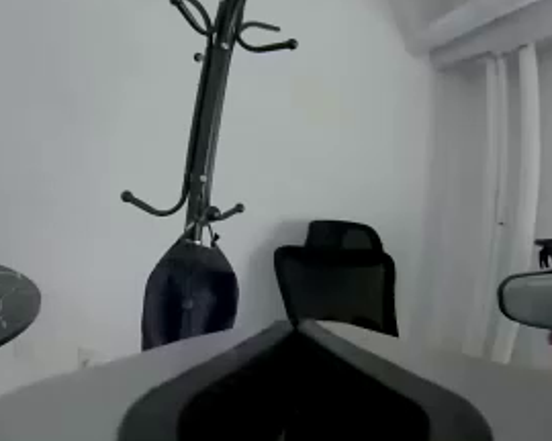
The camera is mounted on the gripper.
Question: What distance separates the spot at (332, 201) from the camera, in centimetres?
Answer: 133.0 centimetres from the camera.

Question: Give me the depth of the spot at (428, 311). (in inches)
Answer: Roughly 64.7 inches from the viewpoint.

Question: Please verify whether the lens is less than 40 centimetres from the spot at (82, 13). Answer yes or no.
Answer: No.

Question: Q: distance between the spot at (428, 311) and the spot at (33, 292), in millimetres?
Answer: Just about 1810 millimetres.

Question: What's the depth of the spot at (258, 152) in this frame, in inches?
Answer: Around 46.9 inches.

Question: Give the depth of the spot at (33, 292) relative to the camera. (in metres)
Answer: Maybe 0.802 metres.

